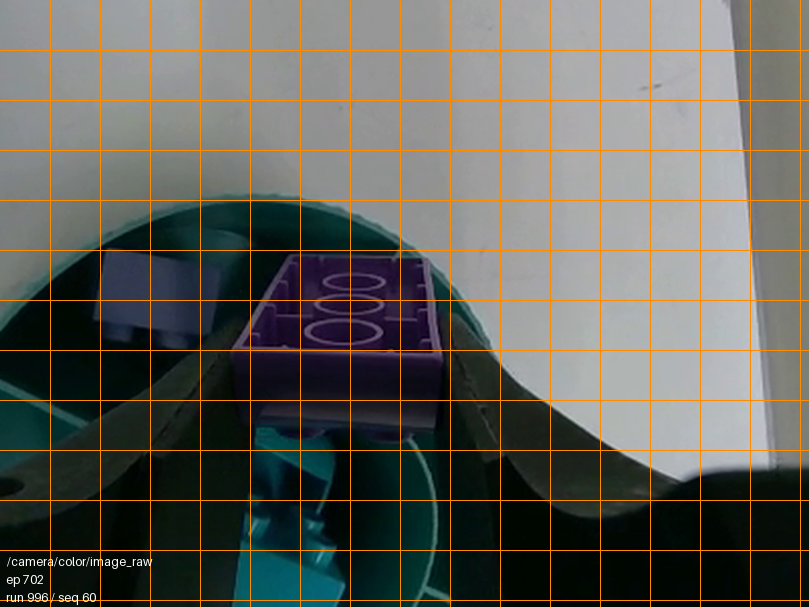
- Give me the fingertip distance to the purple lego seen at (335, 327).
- 0.9 cm.
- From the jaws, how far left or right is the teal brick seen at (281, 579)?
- 1.4 cm to the left.
